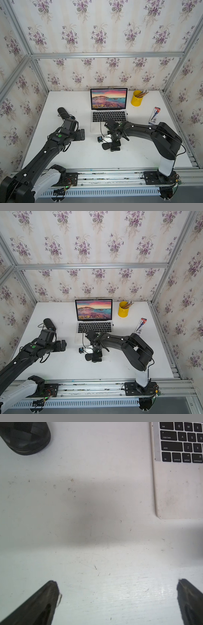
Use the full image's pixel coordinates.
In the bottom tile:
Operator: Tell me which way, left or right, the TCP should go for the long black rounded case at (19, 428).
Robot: left
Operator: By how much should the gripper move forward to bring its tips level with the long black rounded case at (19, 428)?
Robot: 5.0 in
